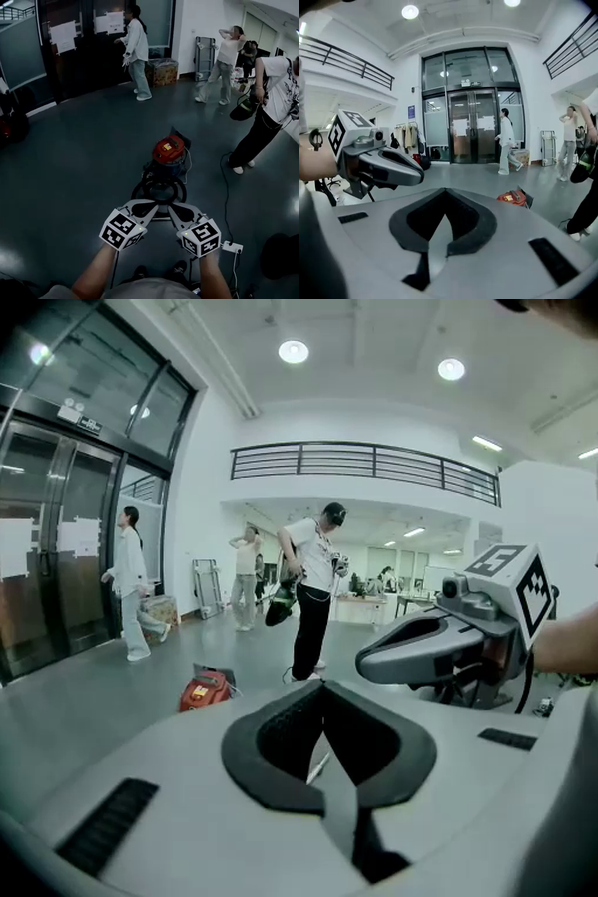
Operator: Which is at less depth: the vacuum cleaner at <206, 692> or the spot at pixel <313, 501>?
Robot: The vacuum cleaner at <206, 692>
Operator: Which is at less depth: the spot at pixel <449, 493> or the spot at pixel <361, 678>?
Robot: The spot at pixel <361, 678>
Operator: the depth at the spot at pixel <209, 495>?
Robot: 3.10 metres
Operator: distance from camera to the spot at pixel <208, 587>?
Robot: 3.38 metres
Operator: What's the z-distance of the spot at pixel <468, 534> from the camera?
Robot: 2.55 metres
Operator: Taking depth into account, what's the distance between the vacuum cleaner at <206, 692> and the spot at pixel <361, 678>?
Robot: 1.38 metres
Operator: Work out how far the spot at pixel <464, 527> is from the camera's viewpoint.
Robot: 2.83 metres
